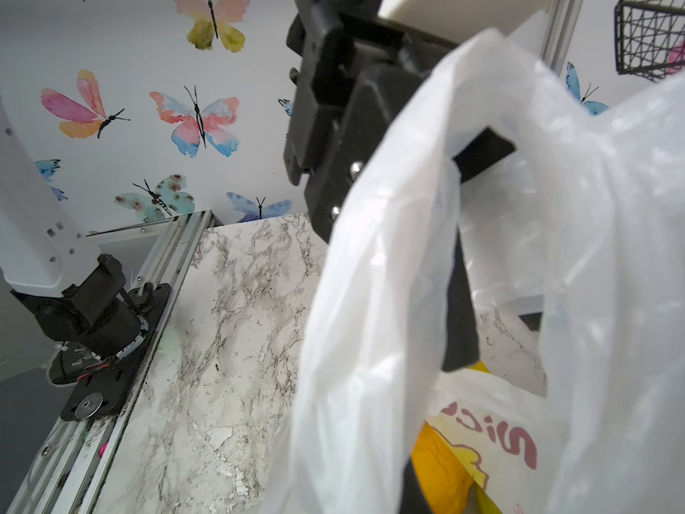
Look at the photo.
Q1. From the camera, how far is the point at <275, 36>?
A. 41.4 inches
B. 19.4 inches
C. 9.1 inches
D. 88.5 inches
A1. B

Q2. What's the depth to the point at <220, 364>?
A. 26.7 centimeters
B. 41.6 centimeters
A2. B

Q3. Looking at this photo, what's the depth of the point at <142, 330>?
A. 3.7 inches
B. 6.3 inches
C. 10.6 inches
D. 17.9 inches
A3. D

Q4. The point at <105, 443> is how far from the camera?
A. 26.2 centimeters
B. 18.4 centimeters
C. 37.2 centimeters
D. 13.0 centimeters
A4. C

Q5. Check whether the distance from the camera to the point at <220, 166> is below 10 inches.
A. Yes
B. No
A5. B

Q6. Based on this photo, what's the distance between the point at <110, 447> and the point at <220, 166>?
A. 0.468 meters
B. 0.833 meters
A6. A

